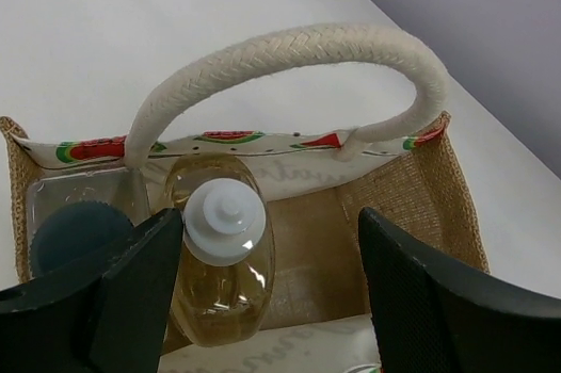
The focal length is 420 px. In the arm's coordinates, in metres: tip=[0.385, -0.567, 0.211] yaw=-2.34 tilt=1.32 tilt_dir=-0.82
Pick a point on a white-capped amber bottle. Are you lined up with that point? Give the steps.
White-capped amber bottle: pixel (226, 292)
Going straight down, the gripper lands at: (263, 221)
Offset right in the image ≈ -0.010 m
Offset up in the image ≈ -0.022 m
Image right, in the arm's axes = (cos(yaw), sin(yaw)) = (cos(-2.34), sin(-2.34)) = (-0.696, -0.718)
Image up, in the arm's axes = (-sin(yaw), cos(yaw)) = (0.718, -0.696)
Move = offset right × image right + offset up × image up = -0.010 × (-0.696, -0.718) + (-0.022) × (0.718, -0.696) = (-0.009, 0.022) m
Target = tip + move = (0.385, -0.567) + (-0.009, 0.022) = (0.376, -0.545) m
Length of the move = √((-0.009)² + 0.022²) = 0.024 m
Lined up (within 0.02 m)? 0.024 ≥ 0.02, so no
